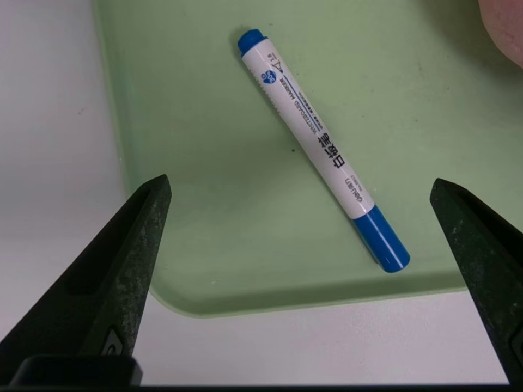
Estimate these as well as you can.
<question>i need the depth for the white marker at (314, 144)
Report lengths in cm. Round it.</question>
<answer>18 cm</answer>
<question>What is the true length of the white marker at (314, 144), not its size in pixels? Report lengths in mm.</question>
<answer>146 mm</answer>
